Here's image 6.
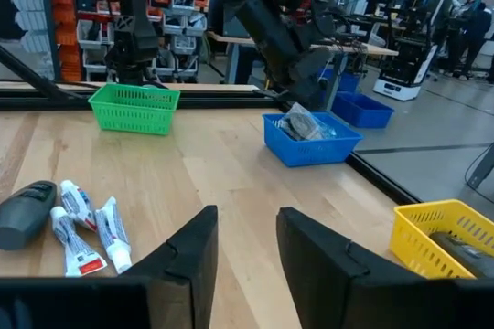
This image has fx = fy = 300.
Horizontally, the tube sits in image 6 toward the left.
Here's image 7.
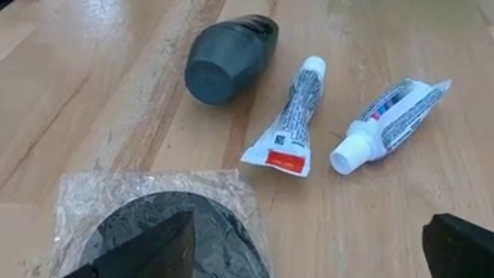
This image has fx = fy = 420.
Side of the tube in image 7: right.
